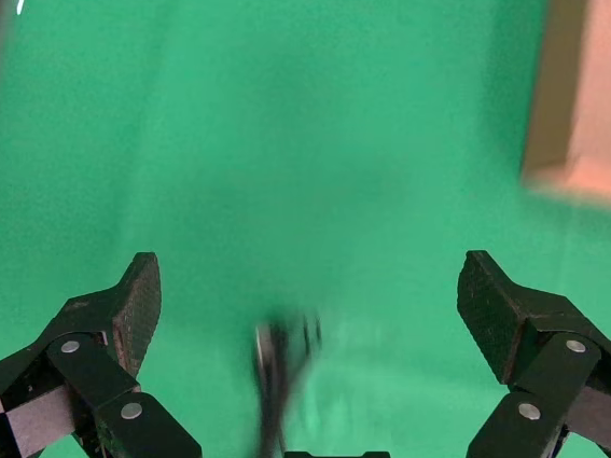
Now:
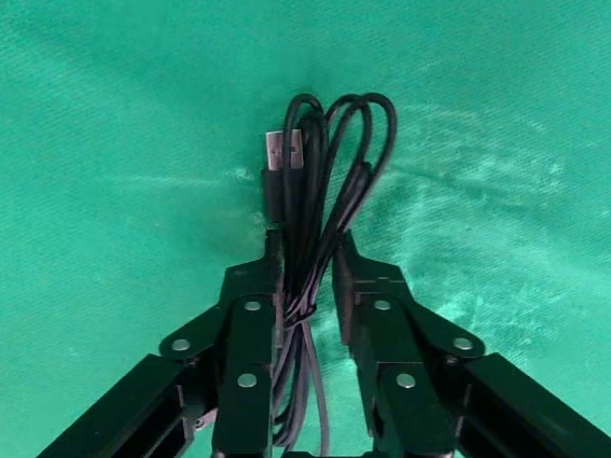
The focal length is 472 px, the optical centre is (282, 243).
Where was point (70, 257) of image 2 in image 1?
hidden
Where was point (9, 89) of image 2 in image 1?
hidden
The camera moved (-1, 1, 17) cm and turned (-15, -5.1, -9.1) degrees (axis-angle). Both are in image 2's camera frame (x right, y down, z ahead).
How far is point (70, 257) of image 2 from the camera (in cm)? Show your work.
In image 1: hidden, so can't triangulate
Depth: about 16.2 cm
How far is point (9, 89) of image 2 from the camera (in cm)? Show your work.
In image 1: hidden, so can't triangulate
Depth: about 14.5 cm
